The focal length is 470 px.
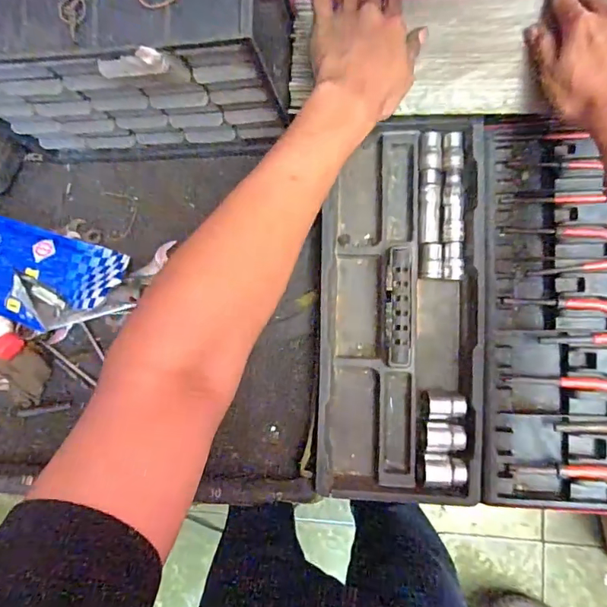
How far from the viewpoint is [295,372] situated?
524 mm

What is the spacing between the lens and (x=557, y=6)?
406mm

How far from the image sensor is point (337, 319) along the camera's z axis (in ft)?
1.70

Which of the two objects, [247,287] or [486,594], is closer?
[247,287]

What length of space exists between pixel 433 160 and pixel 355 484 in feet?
1.13

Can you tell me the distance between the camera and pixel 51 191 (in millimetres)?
561

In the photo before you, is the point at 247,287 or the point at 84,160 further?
the point at 84,160

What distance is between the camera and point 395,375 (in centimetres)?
49.9

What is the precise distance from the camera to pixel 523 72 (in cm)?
42.8

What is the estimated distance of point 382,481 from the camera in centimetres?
48.2

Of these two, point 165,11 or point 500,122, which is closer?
point 165,11

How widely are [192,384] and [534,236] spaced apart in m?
0.39

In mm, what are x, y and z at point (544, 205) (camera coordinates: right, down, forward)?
(244, -99, 481)

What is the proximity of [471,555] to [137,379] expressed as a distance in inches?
47.82

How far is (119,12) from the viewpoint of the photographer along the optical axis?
33.5cm

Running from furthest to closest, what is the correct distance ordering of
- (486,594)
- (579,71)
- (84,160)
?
(486,594), (84,160), (579,71)

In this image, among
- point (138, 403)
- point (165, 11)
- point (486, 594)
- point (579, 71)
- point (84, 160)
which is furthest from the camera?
point (486, 594)

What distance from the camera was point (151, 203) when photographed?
0.56 metres

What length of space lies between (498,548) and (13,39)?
1.33 metres

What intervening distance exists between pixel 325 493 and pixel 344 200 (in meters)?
0.31

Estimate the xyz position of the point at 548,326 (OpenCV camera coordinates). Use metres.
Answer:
(0.247, 0.024, 0.476)

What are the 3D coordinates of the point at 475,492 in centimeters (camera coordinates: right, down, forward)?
(16.6, 18.3, 45.4)
